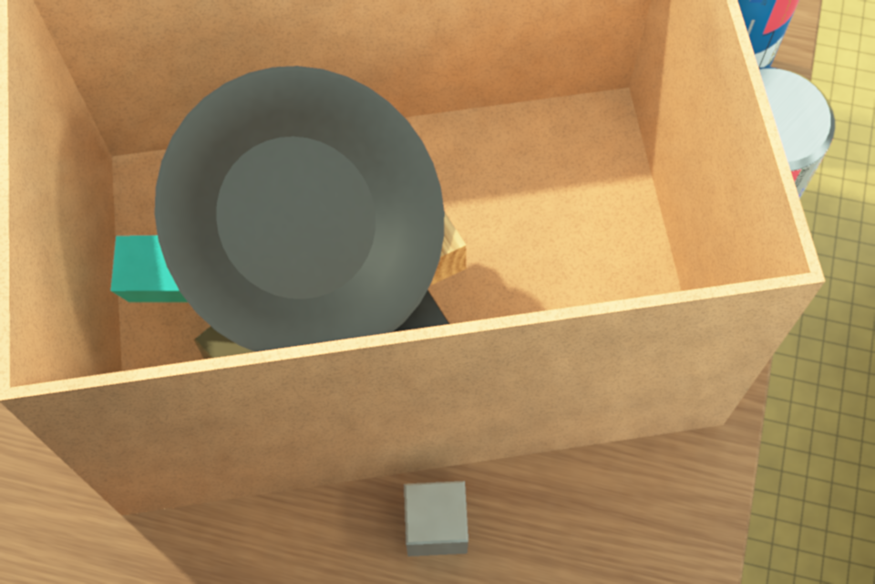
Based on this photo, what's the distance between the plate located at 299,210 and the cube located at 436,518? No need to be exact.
20 cm

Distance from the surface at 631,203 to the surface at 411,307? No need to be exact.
23 cm

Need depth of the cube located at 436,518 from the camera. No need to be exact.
69 cm

